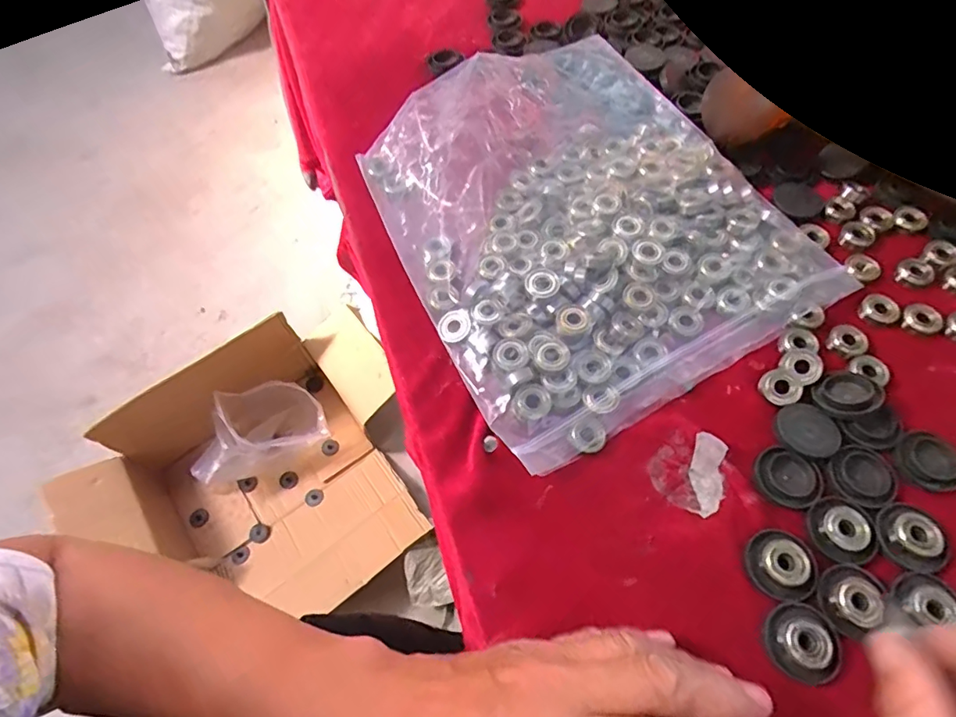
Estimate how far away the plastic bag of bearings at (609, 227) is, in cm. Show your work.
Endpoints: (482, 52), (691, 391)
True size ~ 26.8 cm
Size in the image = sqrt((691 - 482)**2 + (391 - 52)**2) = 398 px
Focal length ~ 520 px
Distance from the camera = focal length * true size / size in the image = 520 * 26.8 / 398 = 35.0 cm
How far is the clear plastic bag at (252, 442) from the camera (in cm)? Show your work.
Endpoints: (190, 469), (325, 417)
True size ~ 27.9 cm
Size in the image = sqrt((325 - 190)**2 + (469 - 417)**2) = 145 px
Distance from the camera = focal length * true size / size in the image = 520 * 27.9 / 145 = 100.1 cm
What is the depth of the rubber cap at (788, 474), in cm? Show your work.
Endpoints: (754, 463), (821, 496)
True size ~ 4.1 cm
Size in the image = sqrt((821 - 754)**2 + (496 - 463)**2) = 75 px
Distance from the camera = focal length * true size / size in the image = 520 * 4.1 / 75 = 28.4 cm
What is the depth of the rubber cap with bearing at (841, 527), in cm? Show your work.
Endpoints: (808, 531), (875, 531)
True size ~ 3.5 cm
Size in the image = 875 - 808 = 67 px
Distance from the camera = focal length * true size / size in the image = 520 * 3.5 / 67 = 27.2 cm
